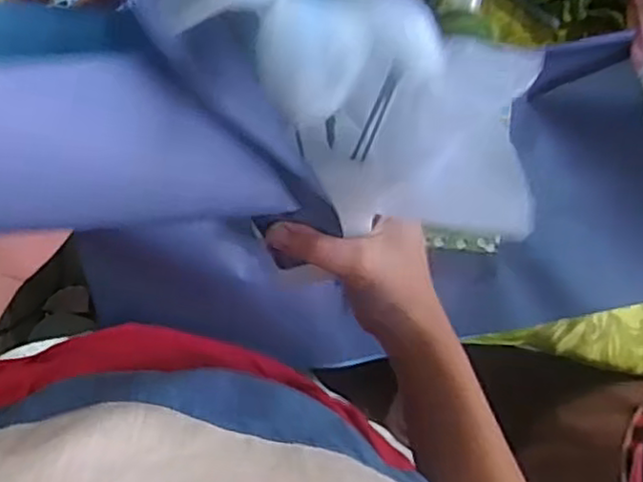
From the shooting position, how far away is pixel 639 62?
656 mm

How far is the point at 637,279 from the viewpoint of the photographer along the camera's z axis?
25.60 inches

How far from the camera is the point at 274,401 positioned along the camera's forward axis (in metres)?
0.35

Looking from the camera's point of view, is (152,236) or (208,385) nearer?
(208,385)

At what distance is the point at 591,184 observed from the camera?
63.7 cm

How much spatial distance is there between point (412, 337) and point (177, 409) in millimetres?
143

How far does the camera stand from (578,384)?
74.6 cm

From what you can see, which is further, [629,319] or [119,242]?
[629,319]

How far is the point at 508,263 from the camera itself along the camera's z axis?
639 millimetres

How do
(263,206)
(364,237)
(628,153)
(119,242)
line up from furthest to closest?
(628,153)
(119,242)
(364,237)
(263,206)

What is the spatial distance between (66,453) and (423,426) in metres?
0.22

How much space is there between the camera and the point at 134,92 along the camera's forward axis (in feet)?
0.79

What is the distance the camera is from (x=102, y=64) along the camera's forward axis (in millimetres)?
232

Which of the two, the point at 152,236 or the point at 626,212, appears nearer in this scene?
the point at 152,236

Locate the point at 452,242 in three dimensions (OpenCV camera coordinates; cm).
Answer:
(11.2, -0.1, 61.8)

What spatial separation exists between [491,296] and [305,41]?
1.528 feet

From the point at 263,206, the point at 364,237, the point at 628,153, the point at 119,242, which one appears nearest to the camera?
the point at 263,206

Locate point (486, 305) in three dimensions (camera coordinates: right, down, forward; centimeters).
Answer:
(14.8, 5.8, 66.1)

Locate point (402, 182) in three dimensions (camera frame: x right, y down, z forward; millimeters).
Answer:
(39, -31, 351)

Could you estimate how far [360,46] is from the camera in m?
0.24

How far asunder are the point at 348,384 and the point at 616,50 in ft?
1.31

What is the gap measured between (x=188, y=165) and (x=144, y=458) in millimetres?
120

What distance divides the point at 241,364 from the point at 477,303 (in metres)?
0.27
